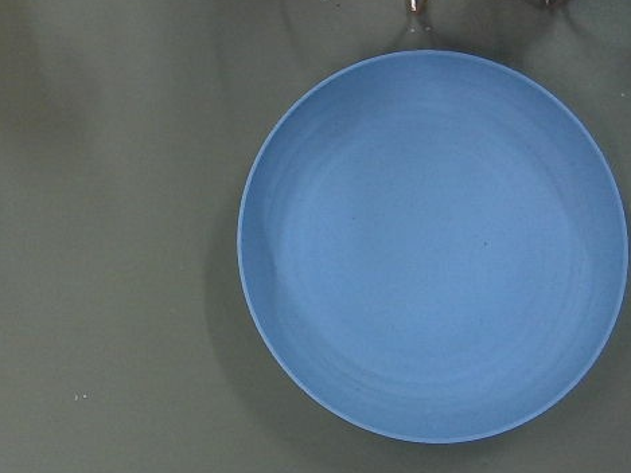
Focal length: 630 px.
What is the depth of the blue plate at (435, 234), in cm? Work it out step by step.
Physical size ~ 22.7 cm
Opposite edges: (433, 51), (433, 442)
Apparent size = 442 - 51 = 391 px
Depth = focal length * physical size / apparent size = 630 * 22.7 / 391 = 36.6 cm
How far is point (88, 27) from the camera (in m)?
0.38
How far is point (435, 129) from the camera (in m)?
0.39
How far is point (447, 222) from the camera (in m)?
0.38
